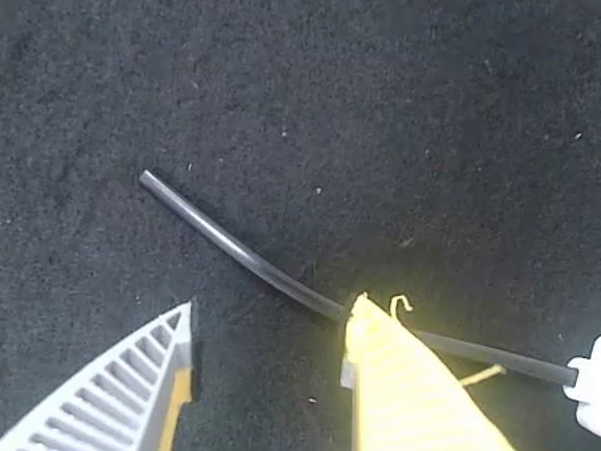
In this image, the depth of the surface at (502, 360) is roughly 171 millimeters.
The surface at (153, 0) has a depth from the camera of 161 millimeters.
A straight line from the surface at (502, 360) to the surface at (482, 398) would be 12 millimeters long.
